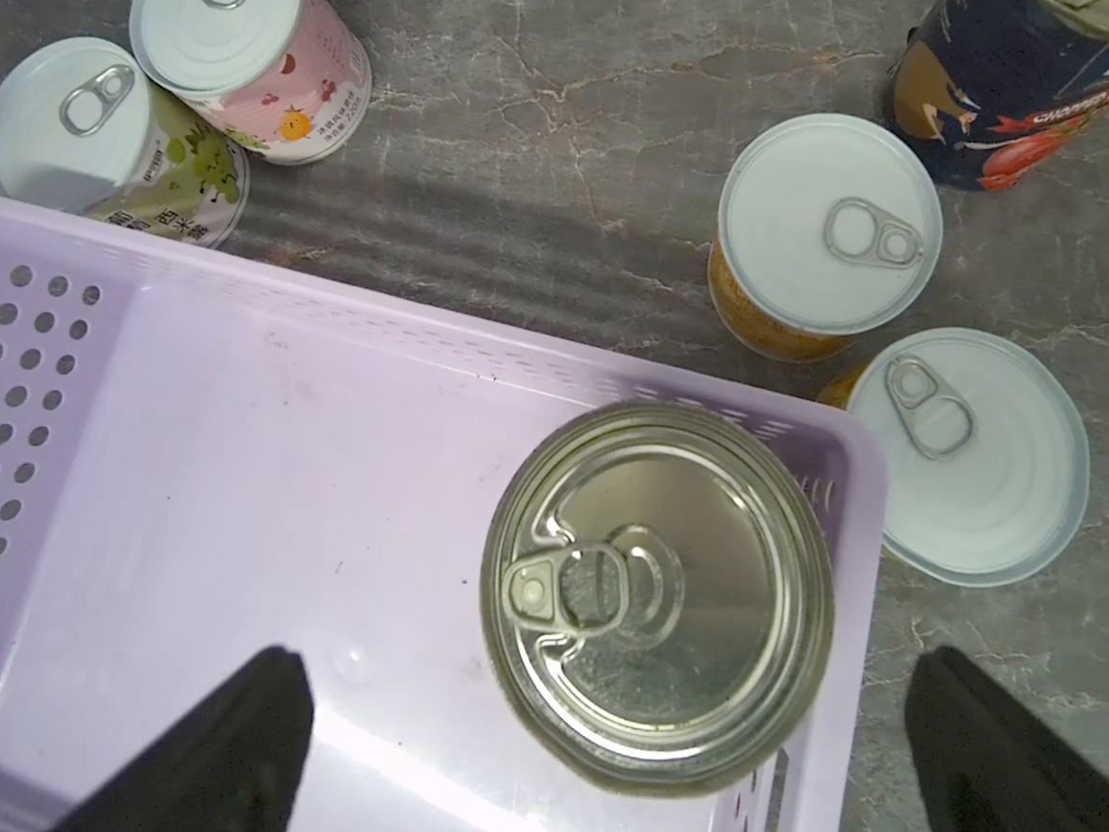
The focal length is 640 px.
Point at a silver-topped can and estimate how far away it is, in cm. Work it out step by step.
Pixel: (657, 564)
Edge pixels: (481, 599), (831, 599)
Apparent span = 831 − 481 = 350 px
Physical span ≈ 8.4 cm
Distance = focal length × physical span / apparent span = 640 × 8.4 / 350 = 15.4 cm
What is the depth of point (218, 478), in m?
0.283
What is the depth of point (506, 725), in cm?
25.4
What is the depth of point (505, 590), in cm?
15.8
